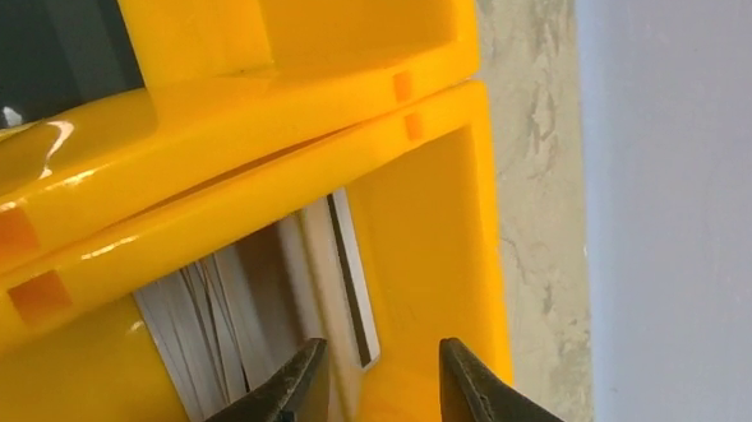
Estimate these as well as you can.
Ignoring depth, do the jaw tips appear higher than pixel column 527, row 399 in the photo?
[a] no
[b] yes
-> [b] yes
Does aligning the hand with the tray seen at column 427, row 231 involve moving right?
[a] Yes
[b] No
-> [a] Yes
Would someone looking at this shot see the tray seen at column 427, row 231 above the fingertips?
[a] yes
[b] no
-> [a] yes
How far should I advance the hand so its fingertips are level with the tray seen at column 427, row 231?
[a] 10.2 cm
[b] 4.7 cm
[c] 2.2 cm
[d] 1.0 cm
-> [b] 4.7 cm
